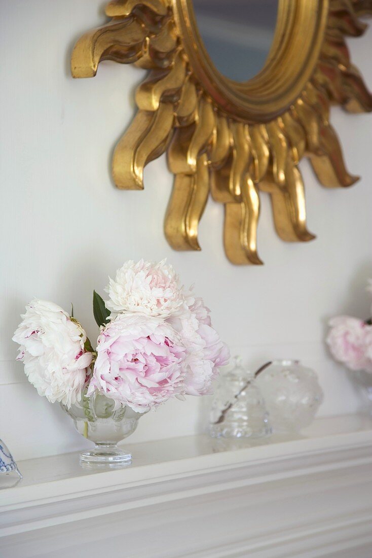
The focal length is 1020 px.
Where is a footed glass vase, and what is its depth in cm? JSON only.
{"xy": [103, 429], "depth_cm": 131.5}
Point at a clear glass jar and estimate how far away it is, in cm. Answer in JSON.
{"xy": [238, 406], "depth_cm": 152.3}
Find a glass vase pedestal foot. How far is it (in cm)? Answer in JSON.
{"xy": [105, 457], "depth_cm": 132.1}
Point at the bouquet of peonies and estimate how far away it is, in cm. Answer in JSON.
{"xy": [126, 344], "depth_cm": 122.8}
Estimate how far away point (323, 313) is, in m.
1.826
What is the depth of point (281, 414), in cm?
158.6
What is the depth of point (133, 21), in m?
1.447
